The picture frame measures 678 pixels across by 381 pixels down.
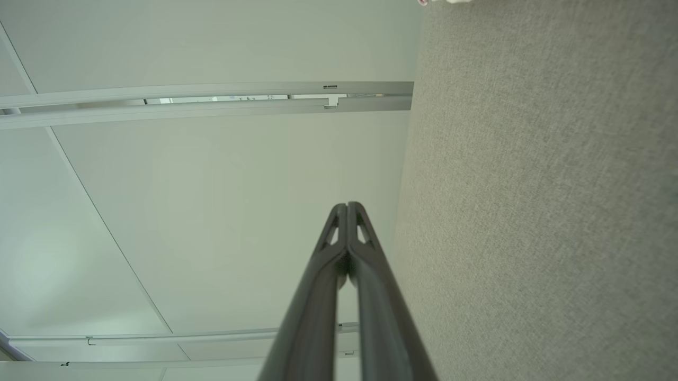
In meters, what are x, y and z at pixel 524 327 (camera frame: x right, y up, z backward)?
(0.131, -0.096, -0.177)

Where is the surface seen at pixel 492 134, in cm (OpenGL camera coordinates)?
(12.2, 4.4, -20.3)

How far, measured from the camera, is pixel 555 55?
0.144m

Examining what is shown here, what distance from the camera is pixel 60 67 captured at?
0.512m

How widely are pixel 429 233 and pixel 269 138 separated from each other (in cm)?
39.0

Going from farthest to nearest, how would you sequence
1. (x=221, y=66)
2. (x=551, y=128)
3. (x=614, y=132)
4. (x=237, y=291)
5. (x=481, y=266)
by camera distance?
1. (x=237, y=291)
2. (x=221, y=66)
3. (x=481, y=266)
4. (x=551, y=128)
5. (x=614, y=132)

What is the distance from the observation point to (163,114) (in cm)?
56.3

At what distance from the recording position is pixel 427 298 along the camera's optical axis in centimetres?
34.9

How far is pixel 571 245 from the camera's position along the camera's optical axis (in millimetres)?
141

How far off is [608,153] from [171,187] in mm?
695

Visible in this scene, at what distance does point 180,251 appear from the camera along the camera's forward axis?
2.243ft

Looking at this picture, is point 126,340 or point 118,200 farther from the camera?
point 126,340

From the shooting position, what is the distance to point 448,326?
0.288m

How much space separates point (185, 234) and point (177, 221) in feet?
0.127

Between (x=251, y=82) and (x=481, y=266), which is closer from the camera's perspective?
(x=481, y=266)

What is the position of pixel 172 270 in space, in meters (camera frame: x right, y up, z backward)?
(-0.452, -0.224, -0.713)

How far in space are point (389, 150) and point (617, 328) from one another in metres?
0.555

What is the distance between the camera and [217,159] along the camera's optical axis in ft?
1.887

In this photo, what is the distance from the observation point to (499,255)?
0.199 m

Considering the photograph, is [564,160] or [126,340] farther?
[126,340]

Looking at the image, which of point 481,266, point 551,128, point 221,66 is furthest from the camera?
point 221,66

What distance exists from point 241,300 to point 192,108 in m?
0.537

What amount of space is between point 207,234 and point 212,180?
0.156 metres
